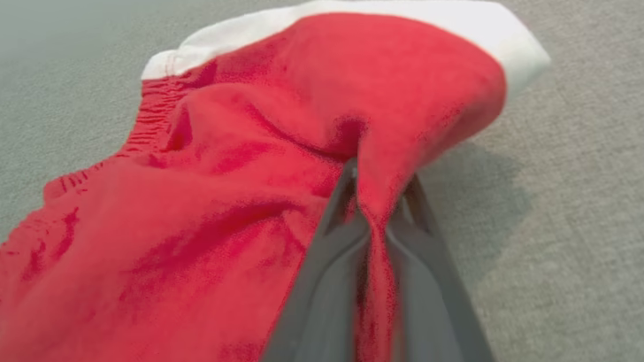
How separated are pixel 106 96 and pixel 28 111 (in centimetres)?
6.6

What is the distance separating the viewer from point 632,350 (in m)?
0.108

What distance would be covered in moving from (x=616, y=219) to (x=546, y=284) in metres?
0.032

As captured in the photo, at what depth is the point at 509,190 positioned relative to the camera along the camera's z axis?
146 millimetres

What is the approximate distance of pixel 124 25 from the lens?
37.3cm

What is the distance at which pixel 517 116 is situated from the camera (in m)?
0.162

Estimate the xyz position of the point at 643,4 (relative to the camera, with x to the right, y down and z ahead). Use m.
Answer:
(0.150, -0.082, 0.177)

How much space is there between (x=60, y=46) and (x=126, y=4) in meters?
0.360

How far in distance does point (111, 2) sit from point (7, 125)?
477 millimetres

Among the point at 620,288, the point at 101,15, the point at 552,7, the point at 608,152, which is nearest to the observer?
the point at 620,288

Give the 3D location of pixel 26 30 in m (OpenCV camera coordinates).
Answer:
(-0.471, -0.242, 0.733)

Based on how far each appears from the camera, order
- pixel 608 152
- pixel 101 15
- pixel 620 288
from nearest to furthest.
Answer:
pixel 620 288
pixel 608 152
pixel 101 15

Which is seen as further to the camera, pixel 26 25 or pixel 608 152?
pixel 26 25

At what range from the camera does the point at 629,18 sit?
6.85 inches

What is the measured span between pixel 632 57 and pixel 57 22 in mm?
809

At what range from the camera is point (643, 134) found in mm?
139

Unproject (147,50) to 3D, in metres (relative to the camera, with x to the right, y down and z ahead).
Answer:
(-0.120, -0.091, 0.312)

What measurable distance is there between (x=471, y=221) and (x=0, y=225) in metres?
0.224

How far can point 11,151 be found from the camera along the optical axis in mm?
277

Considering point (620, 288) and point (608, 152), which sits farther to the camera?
point (608, 152)

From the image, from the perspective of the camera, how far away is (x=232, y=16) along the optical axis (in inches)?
11.95

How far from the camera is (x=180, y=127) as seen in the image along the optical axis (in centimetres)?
15.5
